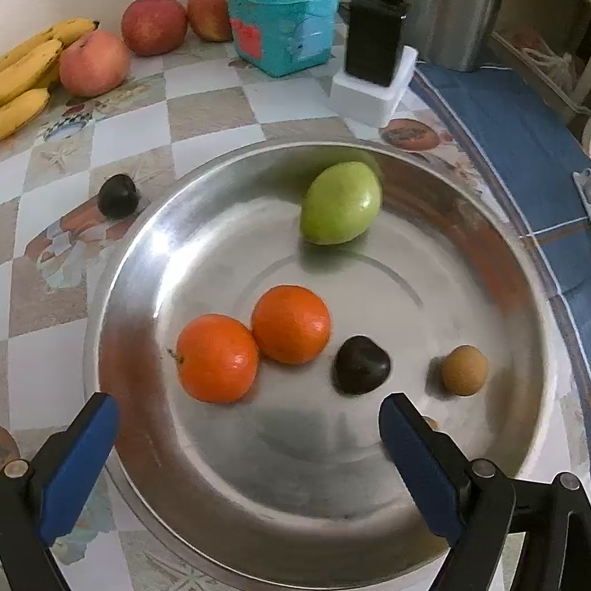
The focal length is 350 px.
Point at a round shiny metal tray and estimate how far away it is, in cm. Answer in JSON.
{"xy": [277, 491], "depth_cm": 14.8}
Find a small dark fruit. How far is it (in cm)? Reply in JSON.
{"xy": [362, 366], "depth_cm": 14.8}
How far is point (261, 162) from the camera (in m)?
0.185
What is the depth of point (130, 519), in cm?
14.7
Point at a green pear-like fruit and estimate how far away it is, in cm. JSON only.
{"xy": [340, 205], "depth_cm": 16.6}
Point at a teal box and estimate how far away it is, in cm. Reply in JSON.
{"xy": [281, 13], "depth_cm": 19.8}
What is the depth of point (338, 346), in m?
0.172
